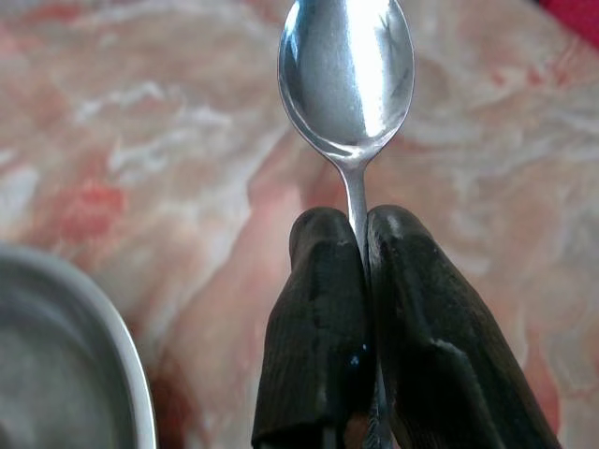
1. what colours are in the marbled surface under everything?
pink, white and red
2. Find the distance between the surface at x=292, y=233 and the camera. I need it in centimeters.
The depth of the surface at x=292, y=233 is 10.2 centimeters.
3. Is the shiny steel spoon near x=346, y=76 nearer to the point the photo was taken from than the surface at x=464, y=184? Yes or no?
yes
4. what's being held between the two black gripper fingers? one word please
spoon
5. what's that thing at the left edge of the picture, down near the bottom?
it's a round metal dish or bowl, only partly in view.
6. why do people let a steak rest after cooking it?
resting lets the juices settle back into the meat so fewer run out when you cut it.
